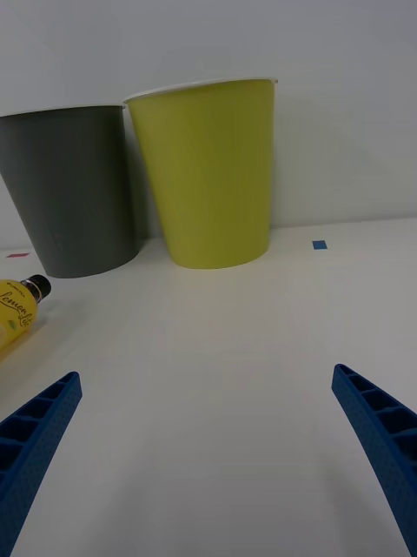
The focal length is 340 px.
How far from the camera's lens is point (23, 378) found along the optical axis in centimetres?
30.5

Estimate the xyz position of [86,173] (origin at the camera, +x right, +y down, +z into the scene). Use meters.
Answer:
(-0.165, -0.144, 0.463)

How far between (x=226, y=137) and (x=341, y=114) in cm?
24.8

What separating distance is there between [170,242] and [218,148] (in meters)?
0.158

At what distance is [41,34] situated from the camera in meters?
0.527

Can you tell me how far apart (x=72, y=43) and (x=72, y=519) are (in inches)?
24.44

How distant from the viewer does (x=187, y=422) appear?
0.238 m

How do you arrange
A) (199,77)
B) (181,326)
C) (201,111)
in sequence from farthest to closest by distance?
1. (199,77)
2. (201,111)
3. (181,326)

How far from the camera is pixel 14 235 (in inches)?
28.15

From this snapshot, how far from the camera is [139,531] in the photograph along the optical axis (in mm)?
175

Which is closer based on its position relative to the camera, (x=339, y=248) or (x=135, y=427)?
(x=135, y=427)

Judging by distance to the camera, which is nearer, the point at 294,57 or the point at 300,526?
the point at 300,526

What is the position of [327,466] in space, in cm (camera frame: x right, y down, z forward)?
(6.9, 10.8, 19.4)

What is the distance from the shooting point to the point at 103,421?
0.811 feet

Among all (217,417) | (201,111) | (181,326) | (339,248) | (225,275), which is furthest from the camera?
(339,248)

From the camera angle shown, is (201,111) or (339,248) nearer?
(201,111)

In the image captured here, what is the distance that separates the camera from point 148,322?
14.59 inches

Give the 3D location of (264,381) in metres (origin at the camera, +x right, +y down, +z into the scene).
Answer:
(0.045, 0.080, 0.265)

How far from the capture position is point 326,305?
0.356m

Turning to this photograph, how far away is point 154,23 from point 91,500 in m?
0.596

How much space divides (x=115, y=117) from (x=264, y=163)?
0.219 metres

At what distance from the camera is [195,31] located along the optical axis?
1.651 ft

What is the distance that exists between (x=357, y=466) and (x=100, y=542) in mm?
145
